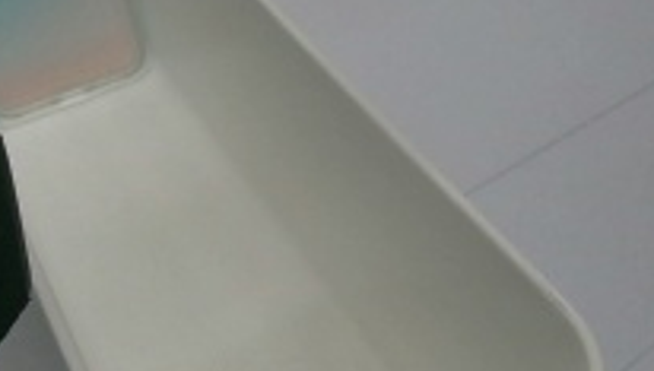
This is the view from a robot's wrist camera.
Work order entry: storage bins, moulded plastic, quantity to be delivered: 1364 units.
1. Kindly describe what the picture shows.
The picture shows a close, somewhat blurry view of an off-white tray with raised sides on a pale grey surface marked by thin lines, with part of a pastel-coloured item with a rounded corner at the upper left and a dark shape at the left edge.
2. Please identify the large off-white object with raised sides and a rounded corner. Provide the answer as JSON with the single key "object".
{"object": "tray"}
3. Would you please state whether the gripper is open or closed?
This cannot be determined, as the gripper's fingers are not clearly visible in the photo.
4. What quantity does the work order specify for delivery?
1364 units
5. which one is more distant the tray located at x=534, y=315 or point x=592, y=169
point x=592, y=169
